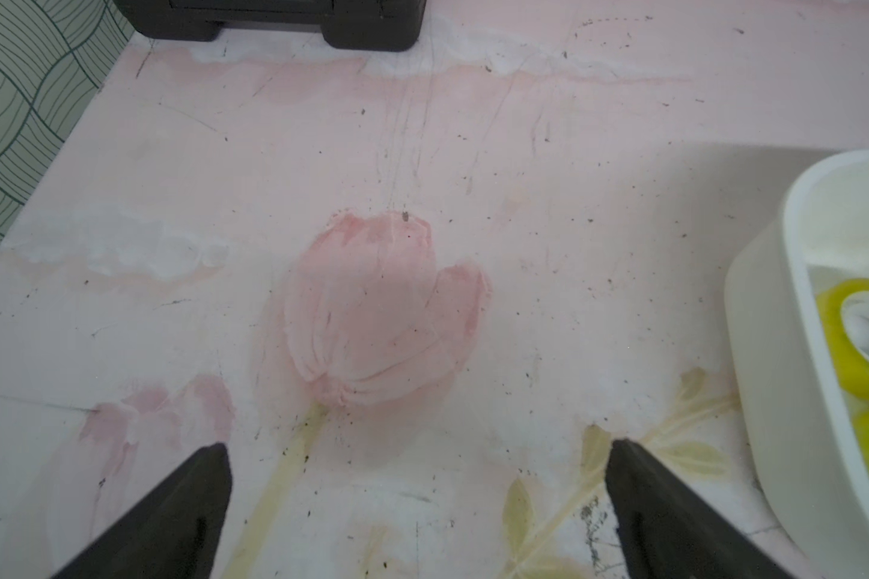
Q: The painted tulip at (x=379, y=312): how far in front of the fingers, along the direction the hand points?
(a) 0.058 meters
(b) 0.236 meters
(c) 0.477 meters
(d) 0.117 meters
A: (d)
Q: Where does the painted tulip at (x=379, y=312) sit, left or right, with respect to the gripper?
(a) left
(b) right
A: (a)
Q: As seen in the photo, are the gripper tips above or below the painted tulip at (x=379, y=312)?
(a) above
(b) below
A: (b)
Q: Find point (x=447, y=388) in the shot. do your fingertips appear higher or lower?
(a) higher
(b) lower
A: (b)
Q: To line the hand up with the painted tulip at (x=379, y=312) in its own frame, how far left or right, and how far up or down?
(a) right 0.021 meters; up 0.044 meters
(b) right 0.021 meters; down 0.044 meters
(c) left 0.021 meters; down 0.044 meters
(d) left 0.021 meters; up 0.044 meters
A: (c)
